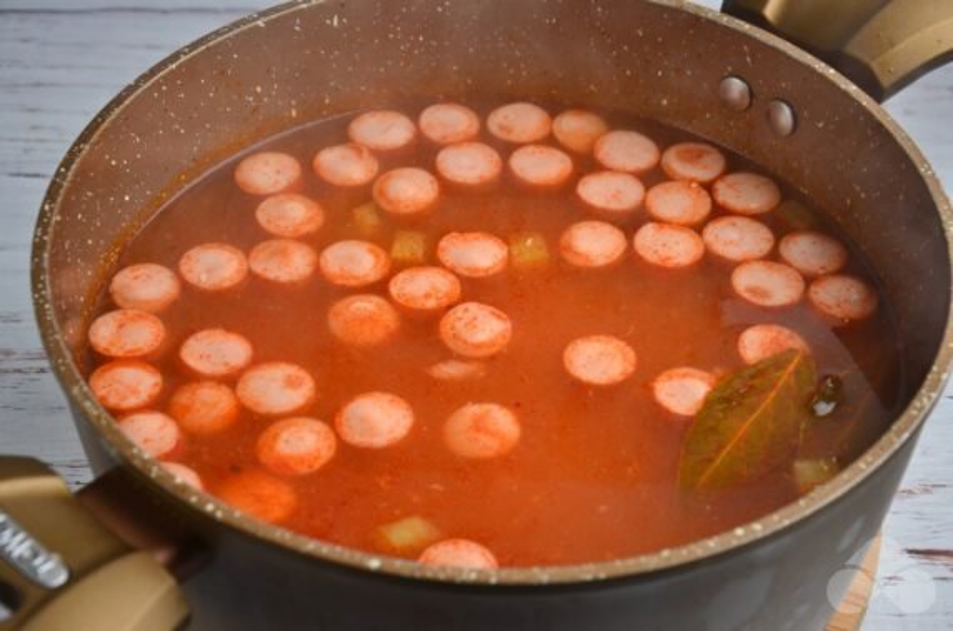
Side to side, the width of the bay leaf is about 2.9 cm.
